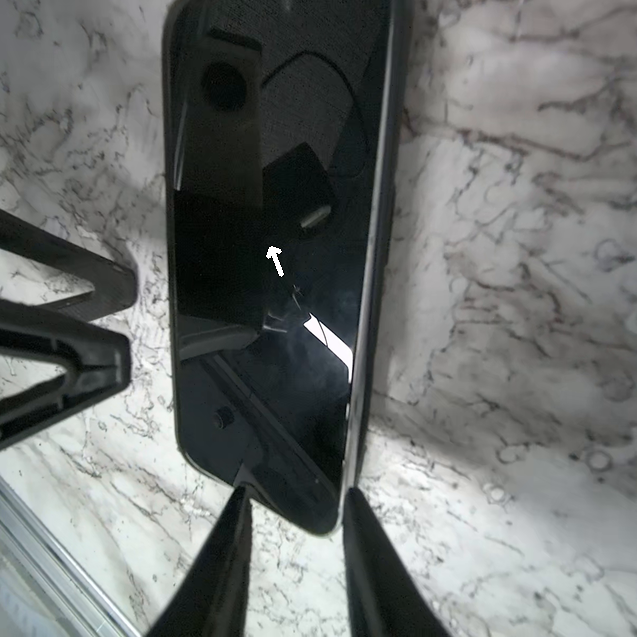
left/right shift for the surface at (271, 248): left by 0.7 cm
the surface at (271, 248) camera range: 10.7 cm
